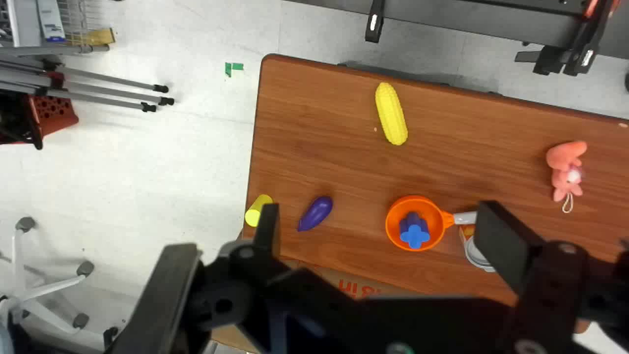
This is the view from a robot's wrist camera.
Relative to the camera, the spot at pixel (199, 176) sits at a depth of 1.6 m.
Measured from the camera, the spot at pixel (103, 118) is 1.6 m away.
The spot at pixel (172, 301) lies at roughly 0.1 m from the camera.
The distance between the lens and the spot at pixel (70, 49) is 1.3 m.
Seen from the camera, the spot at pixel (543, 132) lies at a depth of 0.5 m.
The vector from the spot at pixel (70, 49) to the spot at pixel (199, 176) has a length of 0.7 m.
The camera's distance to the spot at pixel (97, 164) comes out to 1.7 m.
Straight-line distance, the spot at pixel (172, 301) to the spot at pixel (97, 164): 1.9 m.
